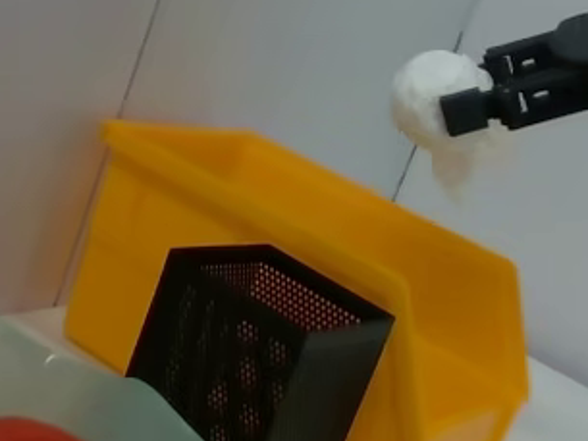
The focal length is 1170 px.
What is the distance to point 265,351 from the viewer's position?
44.2cm

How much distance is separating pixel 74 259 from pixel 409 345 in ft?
0.757

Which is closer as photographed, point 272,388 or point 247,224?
point 272,388

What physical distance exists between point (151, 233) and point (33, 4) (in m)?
0.127

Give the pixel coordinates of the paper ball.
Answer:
(432, 101)

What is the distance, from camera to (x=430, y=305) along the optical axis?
0.645 metres

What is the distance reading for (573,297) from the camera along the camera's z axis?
0.942 meters

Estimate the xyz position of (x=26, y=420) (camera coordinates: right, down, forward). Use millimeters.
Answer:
(-83, 62, 360)

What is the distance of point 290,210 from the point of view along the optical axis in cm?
68.9

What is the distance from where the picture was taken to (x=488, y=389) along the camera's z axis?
61.7 centimetres

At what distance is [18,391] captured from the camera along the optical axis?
46.2 centimetres

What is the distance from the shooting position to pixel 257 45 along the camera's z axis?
0.713 m

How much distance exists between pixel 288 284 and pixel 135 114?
17.3cm

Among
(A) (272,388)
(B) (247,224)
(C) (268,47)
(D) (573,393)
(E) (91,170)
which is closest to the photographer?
(A) (272,388)

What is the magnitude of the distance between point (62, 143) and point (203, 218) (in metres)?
0.091

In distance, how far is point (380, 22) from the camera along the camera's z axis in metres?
0.839

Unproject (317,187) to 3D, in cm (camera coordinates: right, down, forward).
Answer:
(1.3, -1.9, 68.4)

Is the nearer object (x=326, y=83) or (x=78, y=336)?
(x=78, y=336)
